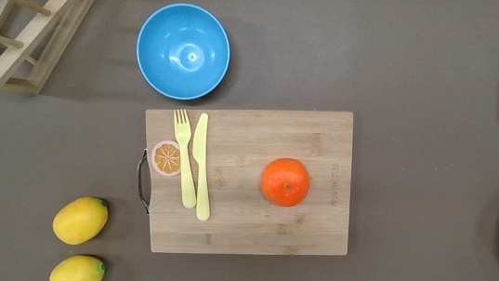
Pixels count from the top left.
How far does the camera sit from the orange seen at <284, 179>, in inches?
Roughly 20.6 inches
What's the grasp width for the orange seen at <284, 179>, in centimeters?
Roughly 7.1 centimeters
